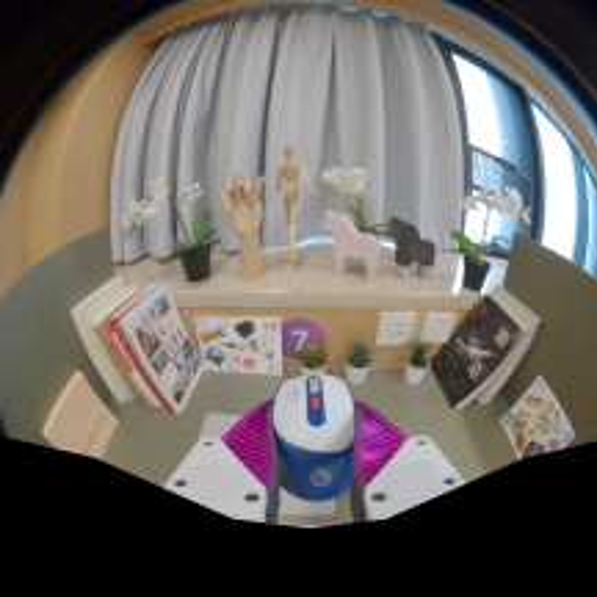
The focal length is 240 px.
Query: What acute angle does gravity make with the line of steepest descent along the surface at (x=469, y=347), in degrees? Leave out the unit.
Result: 26
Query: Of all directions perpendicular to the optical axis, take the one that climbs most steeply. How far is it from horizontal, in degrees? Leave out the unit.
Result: 64
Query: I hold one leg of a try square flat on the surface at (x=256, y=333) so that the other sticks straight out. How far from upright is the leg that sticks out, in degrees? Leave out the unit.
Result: 81
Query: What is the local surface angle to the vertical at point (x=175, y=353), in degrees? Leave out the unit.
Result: 14
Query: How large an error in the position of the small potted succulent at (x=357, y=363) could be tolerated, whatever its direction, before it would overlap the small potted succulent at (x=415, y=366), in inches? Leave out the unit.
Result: 3.7
